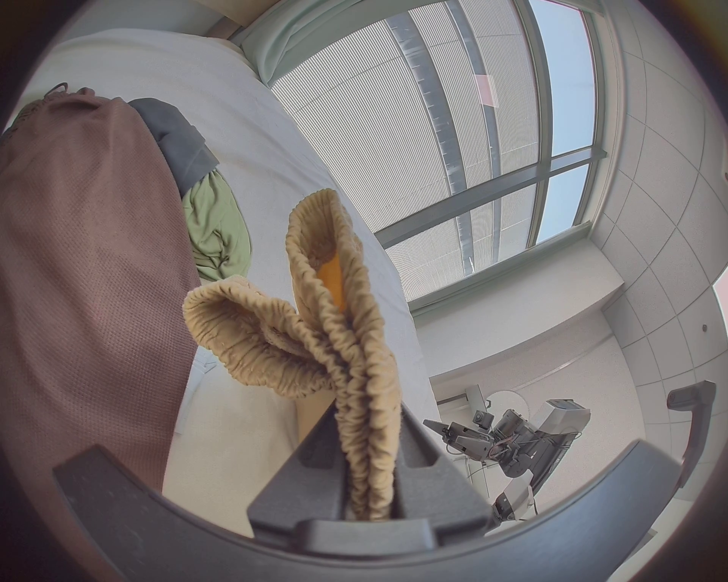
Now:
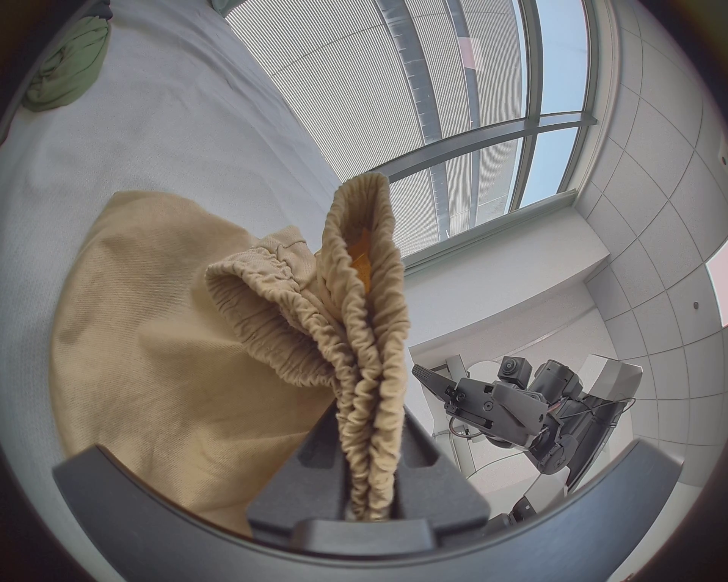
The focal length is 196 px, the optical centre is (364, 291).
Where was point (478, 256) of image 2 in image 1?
[497, 292]
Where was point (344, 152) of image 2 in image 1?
[376, 208]
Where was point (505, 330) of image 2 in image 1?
[523, 360]
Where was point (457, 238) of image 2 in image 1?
[478, 275]
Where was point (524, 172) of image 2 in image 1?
[539, 208]
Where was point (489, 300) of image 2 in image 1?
[506, 333]
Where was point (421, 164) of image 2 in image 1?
[442, 217]
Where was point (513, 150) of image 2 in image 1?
[527, 193]
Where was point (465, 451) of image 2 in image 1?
[480, 476]
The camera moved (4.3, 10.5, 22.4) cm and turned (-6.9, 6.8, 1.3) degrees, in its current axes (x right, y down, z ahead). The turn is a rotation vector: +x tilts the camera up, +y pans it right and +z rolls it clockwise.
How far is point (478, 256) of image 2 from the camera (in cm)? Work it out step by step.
In image 1: (497, 292)
Lens distortion: too large to triangulate
Depth by eye ≈ 188.0 cm
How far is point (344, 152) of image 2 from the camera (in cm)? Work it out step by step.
In image 1: (376, 208)
Lens distortion: too large to triangulate
Depth by eye ≈ 108.9 cm
